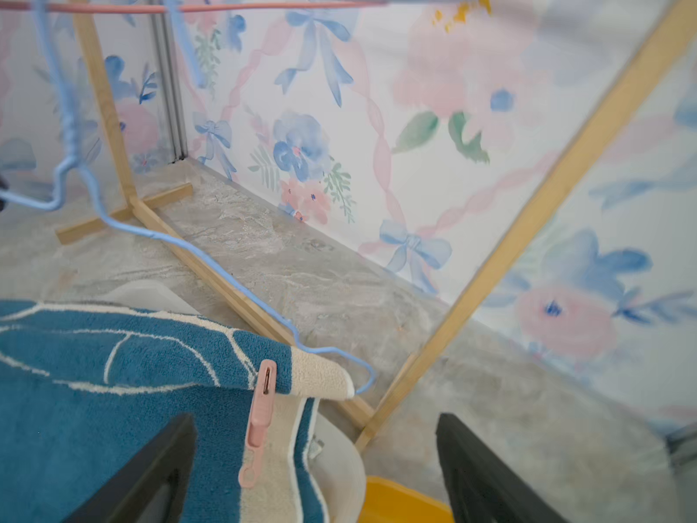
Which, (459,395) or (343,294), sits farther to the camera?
(343,294)

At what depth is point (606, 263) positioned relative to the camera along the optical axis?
1.588 ft

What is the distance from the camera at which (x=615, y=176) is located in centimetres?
43.2

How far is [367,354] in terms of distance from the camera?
49.0 centimetres

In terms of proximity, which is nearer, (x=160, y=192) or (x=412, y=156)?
(x=412, y=156)

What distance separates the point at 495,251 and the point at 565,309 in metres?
0.447

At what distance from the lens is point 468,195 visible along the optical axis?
20.69 inches

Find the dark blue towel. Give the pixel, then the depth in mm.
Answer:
[55, 362], 176 mm

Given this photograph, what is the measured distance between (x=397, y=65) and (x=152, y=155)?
0.670m

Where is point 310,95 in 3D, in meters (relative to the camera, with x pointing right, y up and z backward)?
(-0.076, 0.299, -0.563)

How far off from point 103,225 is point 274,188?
363 mm

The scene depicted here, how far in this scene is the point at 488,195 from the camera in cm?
51.1

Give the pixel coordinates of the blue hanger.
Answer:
(190, 247)

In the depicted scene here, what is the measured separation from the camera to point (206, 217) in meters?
0.617

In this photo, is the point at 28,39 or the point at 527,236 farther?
the point at 28,39

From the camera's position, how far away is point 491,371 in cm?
53.8

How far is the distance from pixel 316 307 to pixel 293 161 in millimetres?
322

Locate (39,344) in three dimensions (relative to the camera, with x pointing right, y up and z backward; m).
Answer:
(-0.208, -0.052, -0.176)

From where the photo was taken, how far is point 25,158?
0.520 metres
